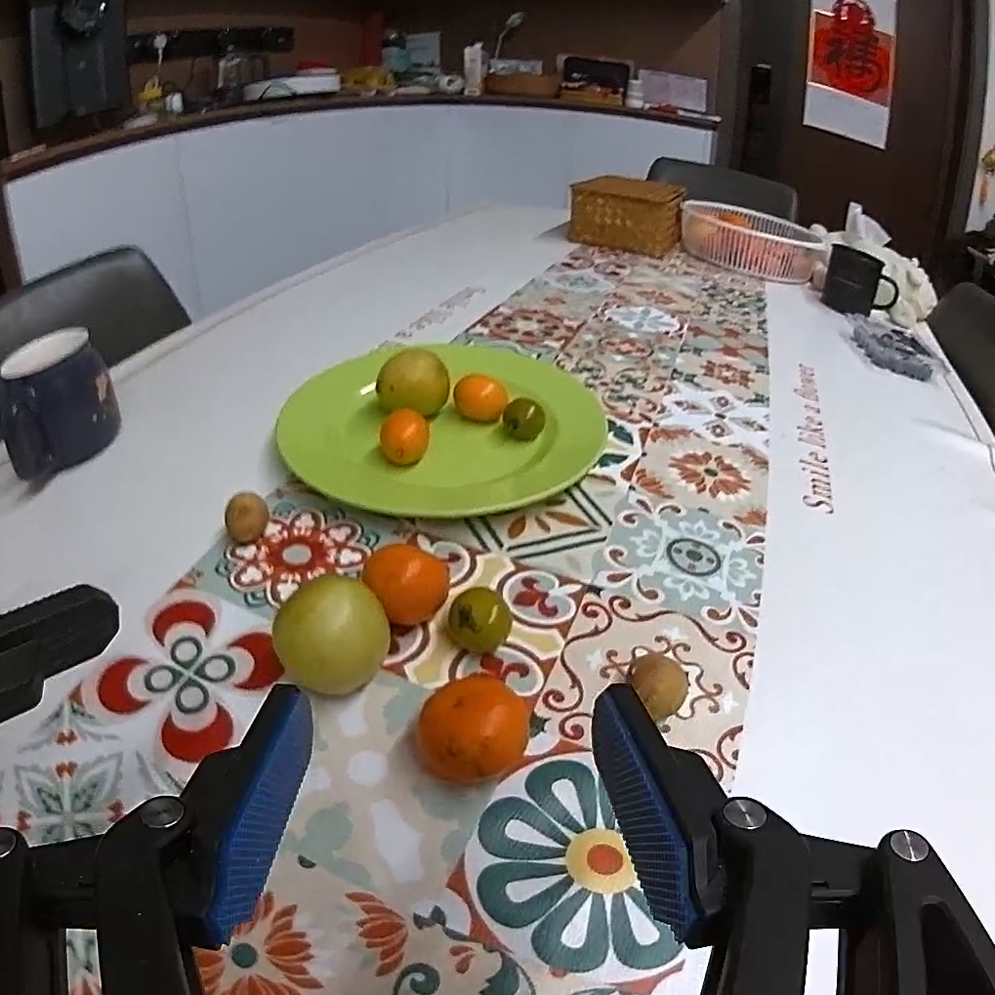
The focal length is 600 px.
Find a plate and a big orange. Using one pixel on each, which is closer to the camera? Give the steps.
Plate: at (473, 472), depth: about 37.2 cm
Big orange: at (473, 726), depth: about 20.6 cm
Depths: 20.6 < 37.2
Closer: big orange
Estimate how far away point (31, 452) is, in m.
0.351
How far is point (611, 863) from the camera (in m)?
0.194
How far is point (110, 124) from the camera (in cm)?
106.5
